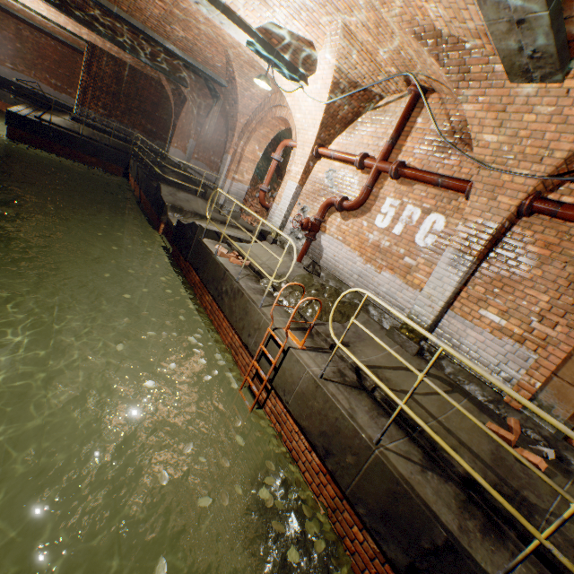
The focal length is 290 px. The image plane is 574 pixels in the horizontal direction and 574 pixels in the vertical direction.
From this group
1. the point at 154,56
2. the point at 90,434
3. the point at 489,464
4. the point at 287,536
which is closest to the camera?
the point at 489,464

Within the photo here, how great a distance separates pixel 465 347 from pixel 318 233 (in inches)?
164

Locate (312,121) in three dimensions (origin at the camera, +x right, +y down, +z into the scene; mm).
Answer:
(645, -4173, 7238)

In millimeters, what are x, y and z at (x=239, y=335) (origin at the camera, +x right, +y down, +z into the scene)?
(-859, 891, 5234)

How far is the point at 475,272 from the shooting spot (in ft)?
15.0

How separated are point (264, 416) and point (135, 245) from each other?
1093 centimetres

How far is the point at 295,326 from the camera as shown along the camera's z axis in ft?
16.3

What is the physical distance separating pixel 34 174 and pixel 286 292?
16357mm

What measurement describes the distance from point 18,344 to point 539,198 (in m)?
12.8

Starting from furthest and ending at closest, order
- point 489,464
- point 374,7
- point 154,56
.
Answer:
1. point 154,56
2. point 374,7
3. point 489,464

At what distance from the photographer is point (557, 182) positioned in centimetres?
395

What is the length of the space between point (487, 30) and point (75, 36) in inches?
778

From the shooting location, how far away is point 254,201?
47.2ft

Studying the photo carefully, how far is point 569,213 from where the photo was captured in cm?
370

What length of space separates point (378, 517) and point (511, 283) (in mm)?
3607

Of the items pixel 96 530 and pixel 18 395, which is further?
pixel 18 395

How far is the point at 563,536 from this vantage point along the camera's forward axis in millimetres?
2811

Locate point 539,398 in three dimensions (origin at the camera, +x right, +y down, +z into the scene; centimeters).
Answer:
(330, 146, 375)

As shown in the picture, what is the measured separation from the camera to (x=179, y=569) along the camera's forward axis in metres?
5.03

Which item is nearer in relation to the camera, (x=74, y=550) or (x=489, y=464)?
(x=489, y=464)

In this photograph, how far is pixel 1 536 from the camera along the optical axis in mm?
4941

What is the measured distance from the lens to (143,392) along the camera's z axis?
7977 millimetres

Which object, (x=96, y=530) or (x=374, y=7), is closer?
(x=374, y=7)
